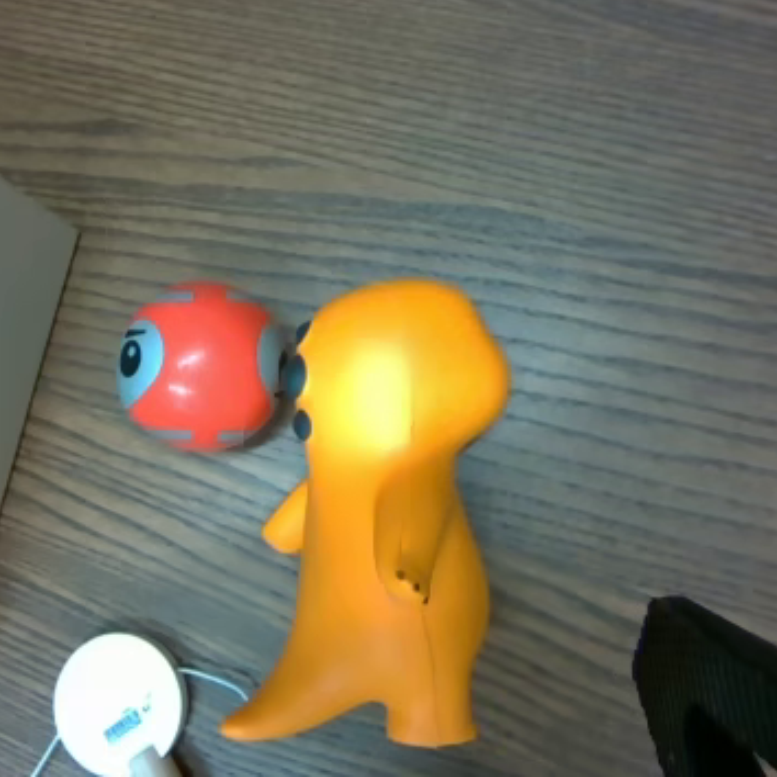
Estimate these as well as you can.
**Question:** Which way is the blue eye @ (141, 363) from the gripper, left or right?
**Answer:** left

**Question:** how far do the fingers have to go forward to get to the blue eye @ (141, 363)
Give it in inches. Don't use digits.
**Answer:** five inches

